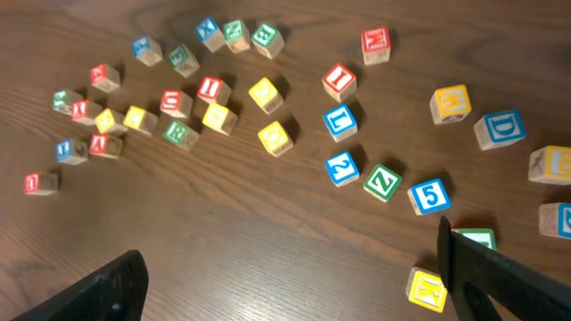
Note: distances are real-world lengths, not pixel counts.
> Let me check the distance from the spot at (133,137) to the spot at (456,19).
~478 millimeters
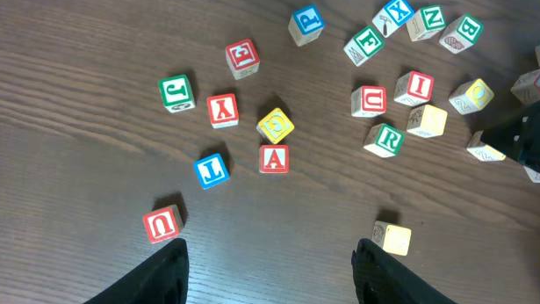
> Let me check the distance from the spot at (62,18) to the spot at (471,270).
~583 millimeters
